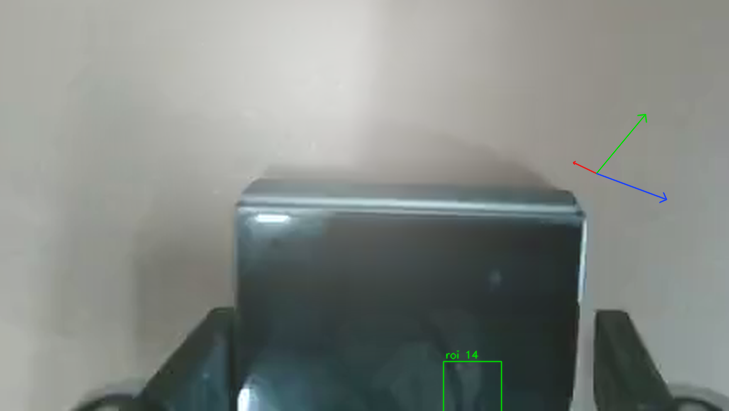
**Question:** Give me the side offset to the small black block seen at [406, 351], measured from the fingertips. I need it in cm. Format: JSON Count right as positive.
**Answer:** {"right_cm": -0.3}

